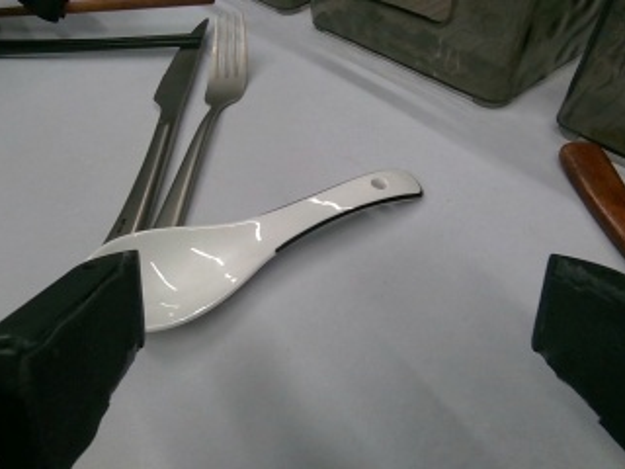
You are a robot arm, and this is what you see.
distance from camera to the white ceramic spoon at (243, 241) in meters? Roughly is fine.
0.16
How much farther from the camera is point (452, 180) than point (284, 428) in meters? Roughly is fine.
0.06
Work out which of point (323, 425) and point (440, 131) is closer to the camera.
point (323, 425)
